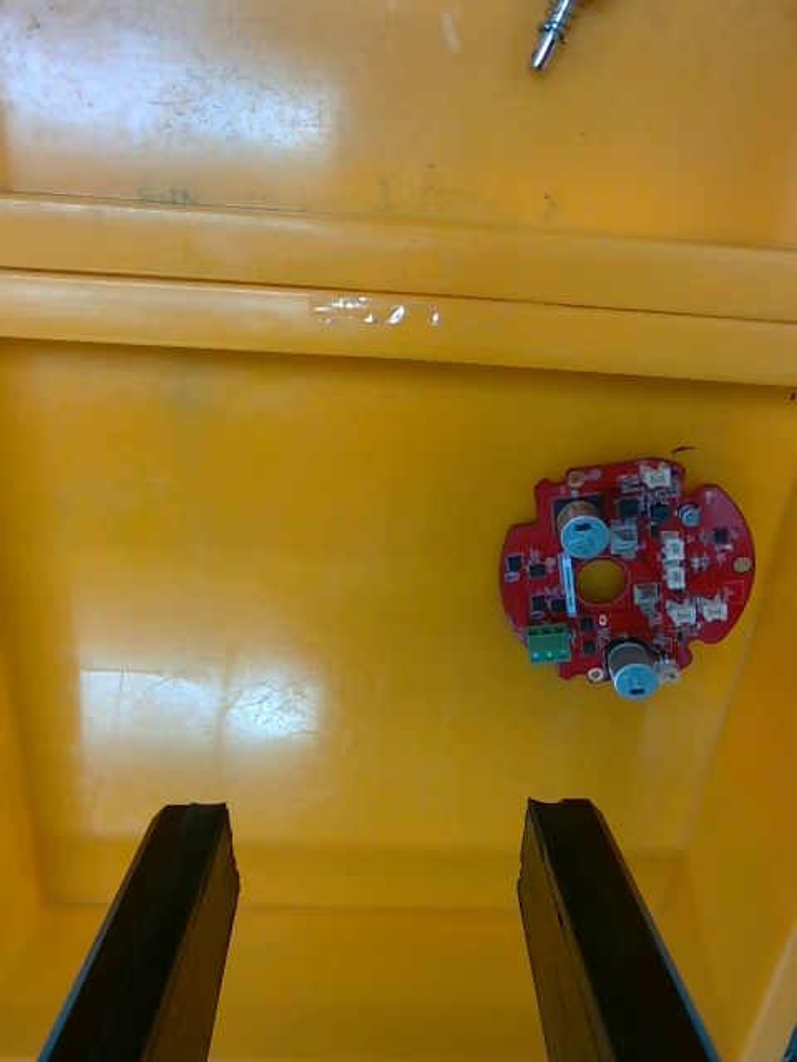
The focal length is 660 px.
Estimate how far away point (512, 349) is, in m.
0.158
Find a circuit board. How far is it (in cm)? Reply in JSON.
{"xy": [681, 569], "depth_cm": 23.2}
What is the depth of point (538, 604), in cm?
25.1
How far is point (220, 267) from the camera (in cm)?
15.0
